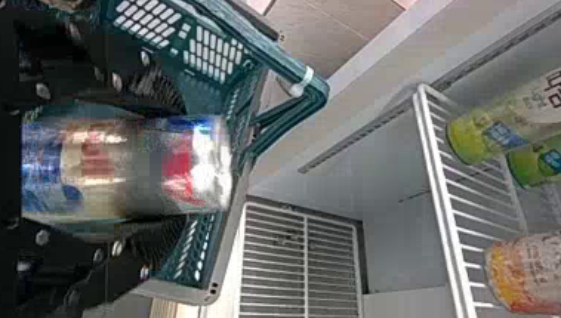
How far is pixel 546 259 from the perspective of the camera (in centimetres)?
25.4

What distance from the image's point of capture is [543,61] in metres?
0.352

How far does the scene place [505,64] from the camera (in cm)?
35.7

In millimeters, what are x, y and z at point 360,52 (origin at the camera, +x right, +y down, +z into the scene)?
(100, -133, 400)

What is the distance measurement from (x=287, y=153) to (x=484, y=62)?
0.317m

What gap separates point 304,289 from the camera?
28.58 inches

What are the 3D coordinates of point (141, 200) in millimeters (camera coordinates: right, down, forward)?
(-72, 21, 168)

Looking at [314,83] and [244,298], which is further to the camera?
[244,298]

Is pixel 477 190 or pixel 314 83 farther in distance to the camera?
pixel 477 190

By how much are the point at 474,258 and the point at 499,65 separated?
0.724 ft

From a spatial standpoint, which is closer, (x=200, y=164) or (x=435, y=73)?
(x=200, y=164)

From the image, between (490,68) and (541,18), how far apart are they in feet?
0.223

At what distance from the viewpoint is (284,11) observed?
1.133m

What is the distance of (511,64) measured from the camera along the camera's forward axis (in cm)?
35.7

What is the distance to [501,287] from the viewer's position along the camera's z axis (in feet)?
0.912

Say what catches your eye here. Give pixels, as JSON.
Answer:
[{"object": "basket wall", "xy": [213, 53]}]

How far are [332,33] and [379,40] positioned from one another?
910mm

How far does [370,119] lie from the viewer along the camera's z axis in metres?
0.462
